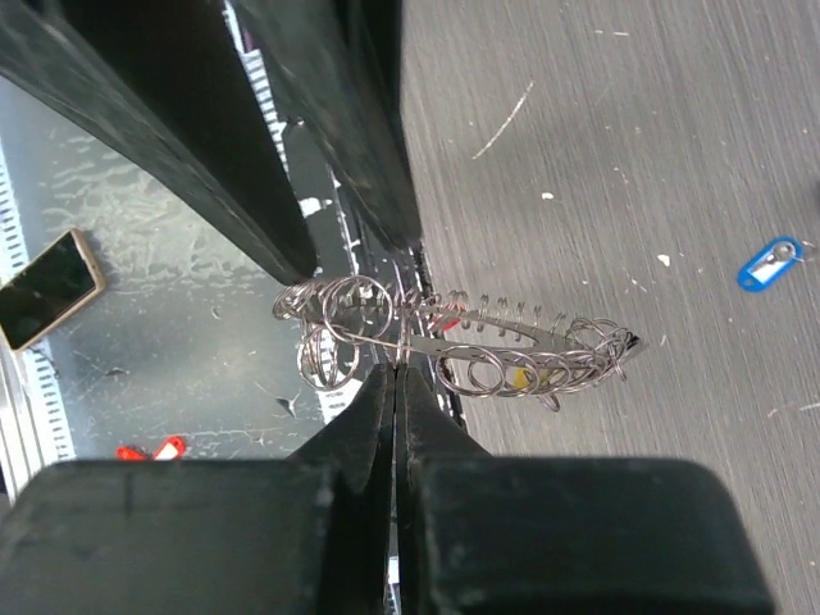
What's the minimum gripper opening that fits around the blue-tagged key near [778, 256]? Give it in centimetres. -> 2.4 centimetres
